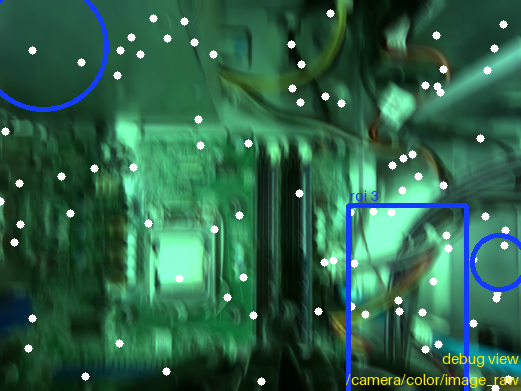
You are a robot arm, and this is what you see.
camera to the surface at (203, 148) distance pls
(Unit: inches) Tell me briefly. Depth: 9.1 inches.
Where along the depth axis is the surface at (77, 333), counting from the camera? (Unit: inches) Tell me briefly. About 8.7 inches from the camera.
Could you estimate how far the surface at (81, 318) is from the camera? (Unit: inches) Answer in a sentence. Its depth is about 8.7 inches.
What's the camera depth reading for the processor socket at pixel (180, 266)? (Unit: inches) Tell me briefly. Approximately 8.7 inches.
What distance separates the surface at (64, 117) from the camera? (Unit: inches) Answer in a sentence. I'd estimate 8.4 inches.
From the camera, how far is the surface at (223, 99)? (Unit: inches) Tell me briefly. Looks like 9.5 inches.
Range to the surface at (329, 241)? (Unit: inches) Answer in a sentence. I'd estimate 8.8 inches.
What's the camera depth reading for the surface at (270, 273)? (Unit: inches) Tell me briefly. Close to 8.9 inches.
